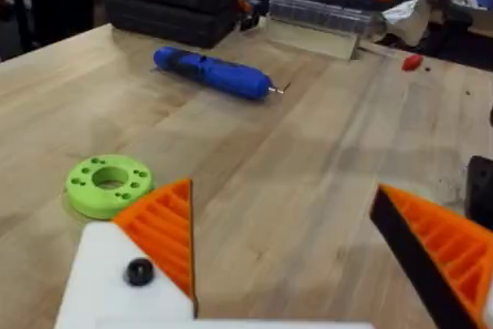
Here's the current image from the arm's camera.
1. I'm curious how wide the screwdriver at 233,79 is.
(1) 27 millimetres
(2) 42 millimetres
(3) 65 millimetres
2
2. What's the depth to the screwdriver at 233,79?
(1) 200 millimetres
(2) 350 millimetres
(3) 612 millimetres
3
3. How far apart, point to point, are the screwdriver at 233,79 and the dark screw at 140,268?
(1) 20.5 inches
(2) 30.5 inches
1
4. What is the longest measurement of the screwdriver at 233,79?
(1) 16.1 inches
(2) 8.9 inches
2
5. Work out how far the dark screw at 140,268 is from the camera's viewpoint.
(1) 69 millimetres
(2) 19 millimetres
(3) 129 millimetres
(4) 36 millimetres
3
